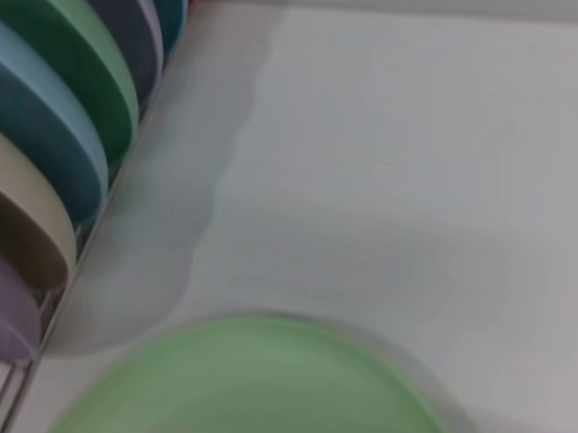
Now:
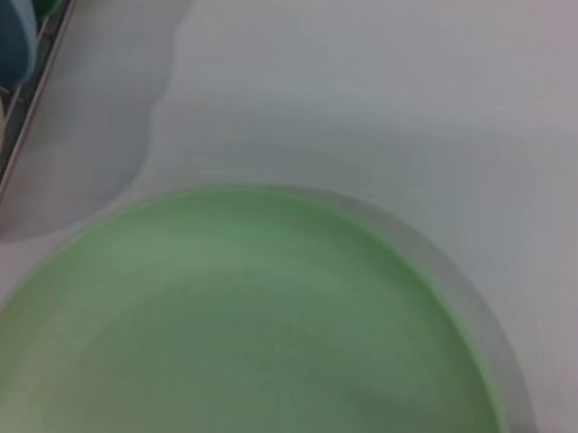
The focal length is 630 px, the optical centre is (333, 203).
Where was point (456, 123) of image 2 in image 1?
[443, 268]
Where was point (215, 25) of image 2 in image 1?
[247, 176]
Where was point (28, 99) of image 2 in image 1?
[88, 232]
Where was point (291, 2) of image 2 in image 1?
[310, 160]
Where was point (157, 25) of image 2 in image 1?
[198, 174]
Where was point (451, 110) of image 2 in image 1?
[439, 256]
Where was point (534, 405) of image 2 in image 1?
out of view
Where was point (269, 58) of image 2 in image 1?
[292, 206]
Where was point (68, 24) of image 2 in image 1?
[123, 169]
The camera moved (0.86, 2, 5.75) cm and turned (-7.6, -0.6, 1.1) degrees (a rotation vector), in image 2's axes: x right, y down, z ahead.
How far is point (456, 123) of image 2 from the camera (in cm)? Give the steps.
In image 1: (443, 268)
Lens distortion: small
With the camera's turn undone = (443, 268) rotated by (7.6, 0.6, -1.1) degrees = (450, 182)
Shift in y = 182 - 123 = 59 px
Pixels from centre = 182 - 203 = -21 px
Depth = (focal length * move down - pixels from centre * move ahead) / shift = (630 * 2 - (-21) * 5.75) / 59 = (1260 - (-120.75)) / 59 = 1380.75 / 59 = 23.4 cm
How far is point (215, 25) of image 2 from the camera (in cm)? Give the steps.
In image 1: (247, 176)
Lens distortion: small
With the camera's turn undone = (247, 176) rotated by (7.6, 0.6, -1.1) degrees = (251, 93)
Shift in y = 93 - 25 = 68 px
Pixels from centre = 93 - 203 = -110 px
Depth = (focal length * move down - pixels from centre * move ahead) / shift = (630 * 2 - (-110) * 5.75) / 68 = (1260 - (-632.5)) / 68 = 1892.5 / 68 = 27.8 cm
